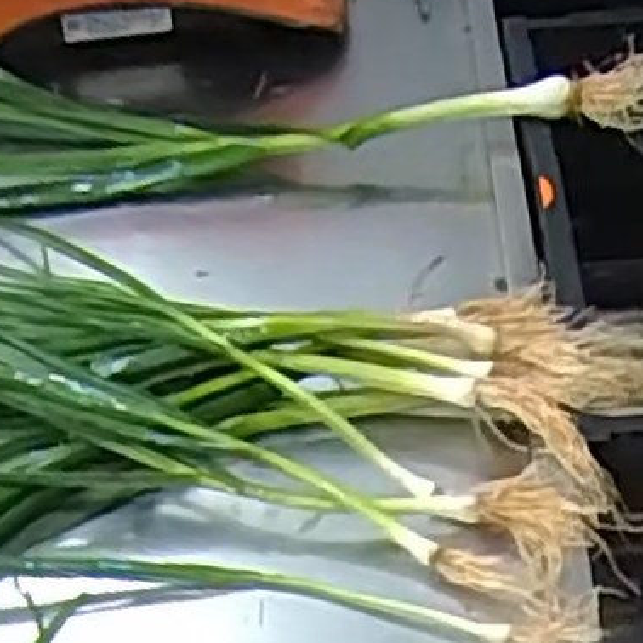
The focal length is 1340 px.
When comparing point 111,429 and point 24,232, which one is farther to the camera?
point 24,232

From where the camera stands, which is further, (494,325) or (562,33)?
(562,33)

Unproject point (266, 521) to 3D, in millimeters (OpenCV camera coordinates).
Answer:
(-29, 105, 702)

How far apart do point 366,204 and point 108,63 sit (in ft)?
0.78

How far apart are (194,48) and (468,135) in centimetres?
22.9

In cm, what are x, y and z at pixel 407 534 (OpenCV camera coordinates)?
(4.1, 10.3, 64.2)

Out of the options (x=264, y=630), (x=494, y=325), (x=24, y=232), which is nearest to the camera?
(x=264, y=630)

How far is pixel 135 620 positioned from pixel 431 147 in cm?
38.1

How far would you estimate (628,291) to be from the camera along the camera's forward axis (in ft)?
3.54

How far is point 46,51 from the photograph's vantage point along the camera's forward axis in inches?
39.01

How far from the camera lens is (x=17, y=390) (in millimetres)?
678

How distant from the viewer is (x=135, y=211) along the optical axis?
2.885ft

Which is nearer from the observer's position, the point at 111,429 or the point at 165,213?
the point at 111,429

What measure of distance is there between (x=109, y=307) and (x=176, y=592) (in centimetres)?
16.6

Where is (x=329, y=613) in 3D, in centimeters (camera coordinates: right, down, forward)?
(0.4, 13.8, 63.0)

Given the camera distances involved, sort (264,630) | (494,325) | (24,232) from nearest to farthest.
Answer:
(264,630) → (494,325) → (24,232)

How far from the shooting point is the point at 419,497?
0.66 m

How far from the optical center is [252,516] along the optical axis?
70.8cm

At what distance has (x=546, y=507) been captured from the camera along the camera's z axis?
63.4 centimetres

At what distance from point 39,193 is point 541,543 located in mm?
424

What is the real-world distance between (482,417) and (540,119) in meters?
0.25

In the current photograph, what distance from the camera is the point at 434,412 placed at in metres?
0.71

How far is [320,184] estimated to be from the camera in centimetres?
88.7
